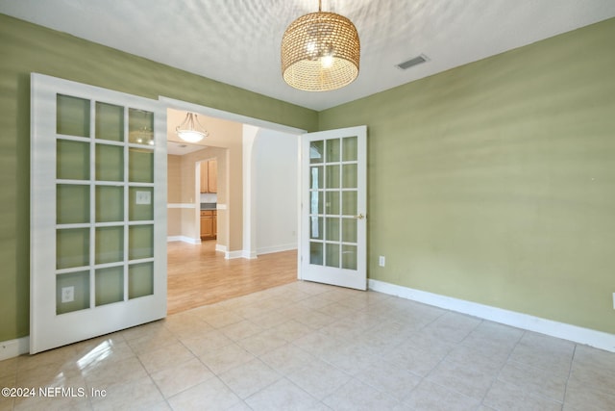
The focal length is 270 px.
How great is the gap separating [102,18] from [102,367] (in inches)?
98.4

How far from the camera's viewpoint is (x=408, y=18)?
2.03 metres

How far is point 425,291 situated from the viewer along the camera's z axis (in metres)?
3.05

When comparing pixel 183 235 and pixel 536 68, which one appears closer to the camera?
pixel 536 68

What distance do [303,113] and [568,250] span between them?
327 centimetres

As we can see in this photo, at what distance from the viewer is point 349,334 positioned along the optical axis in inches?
91.1

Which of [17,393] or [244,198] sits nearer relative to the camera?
[17,393]

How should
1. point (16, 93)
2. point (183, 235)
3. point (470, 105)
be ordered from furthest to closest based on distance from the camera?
point (183, 235), point (470, 105), point (16, 93)

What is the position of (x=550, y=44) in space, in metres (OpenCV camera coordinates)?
(2.03, -1.35, 2.29)

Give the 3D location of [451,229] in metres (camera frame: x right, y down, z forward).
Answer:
(1.50, 0.25, 2.85)

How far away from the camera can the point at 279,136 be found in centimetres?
616

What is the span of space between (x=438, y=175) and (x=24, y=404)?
3596mm

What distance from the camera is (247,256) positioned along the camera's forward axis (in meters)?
5.56

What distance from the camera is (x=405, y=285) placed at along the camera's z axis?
3.21 metres

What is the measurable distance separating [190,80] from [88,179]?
137cm

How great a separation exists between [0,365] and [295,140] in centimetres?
565

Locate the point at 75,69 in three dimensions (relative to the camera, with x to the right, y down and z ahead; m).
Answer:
(-1.91, -1.11, 2.24)

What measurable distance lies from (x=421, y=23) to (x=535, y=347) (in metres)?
2.64

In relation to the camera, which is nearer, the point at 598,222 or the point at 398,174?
the point at 598,222

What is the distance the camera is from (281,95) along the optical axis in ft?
11.4

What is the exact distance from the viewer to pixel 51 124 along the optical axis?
2.07m

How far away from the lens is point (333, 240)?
3.75 meters

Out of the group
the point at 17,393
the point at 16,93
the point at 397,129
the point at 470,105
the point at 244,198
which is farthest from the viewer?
the point at 244,198
